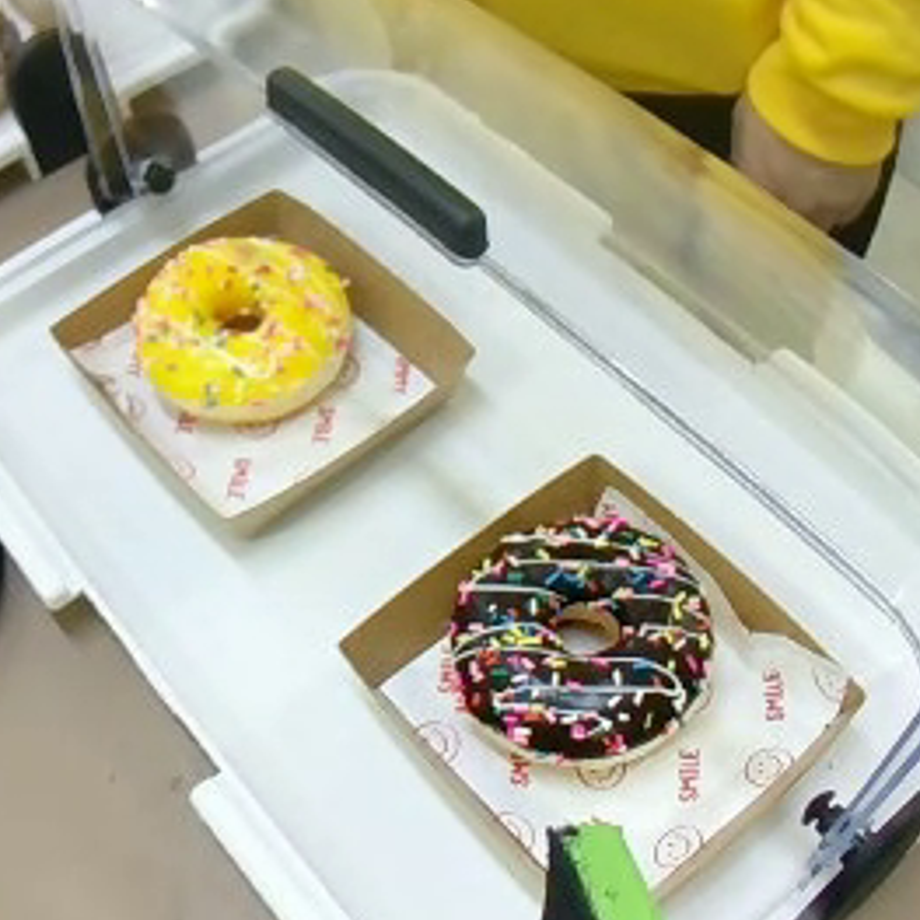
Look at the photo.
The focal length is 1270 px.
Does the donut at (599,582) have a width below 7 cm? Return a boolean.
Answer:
False
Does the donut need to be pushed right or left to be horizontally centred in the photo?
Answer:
left
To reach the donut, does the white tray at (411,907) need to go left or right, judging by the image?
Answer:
right
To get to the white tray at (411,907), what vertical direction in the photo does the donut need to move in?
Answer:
down
